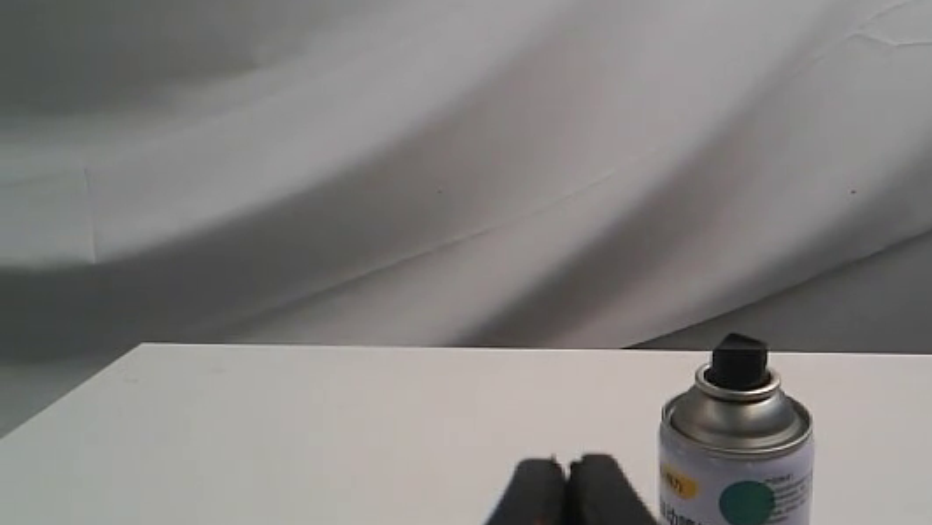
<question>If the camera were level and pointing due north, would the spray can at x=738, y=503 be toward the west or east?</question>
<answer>east</answer>
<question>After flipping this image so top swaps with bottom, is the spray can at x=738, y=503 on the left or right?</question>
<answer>right</answer>
